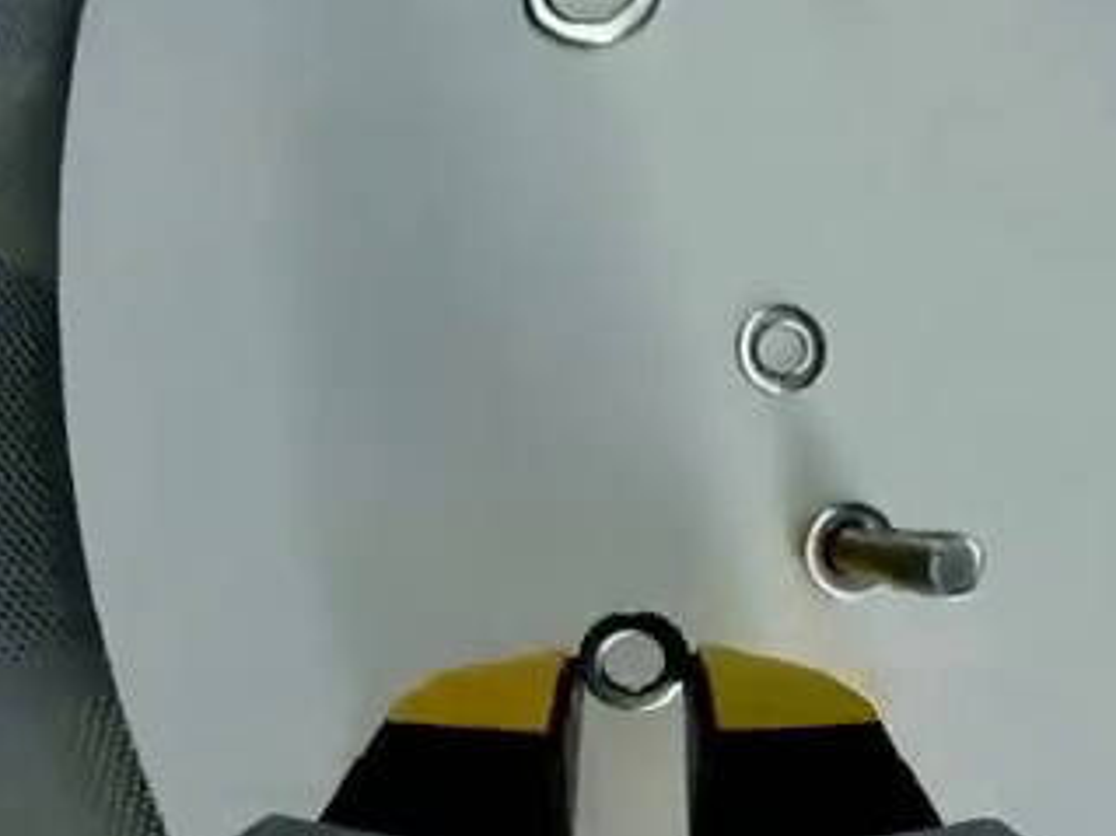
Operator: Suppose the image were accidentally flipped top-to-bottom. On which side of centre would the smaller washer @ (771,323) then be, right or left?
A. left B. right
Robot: B
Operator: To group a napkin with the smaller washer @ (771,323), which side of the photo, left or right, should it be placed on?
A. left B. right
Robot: B
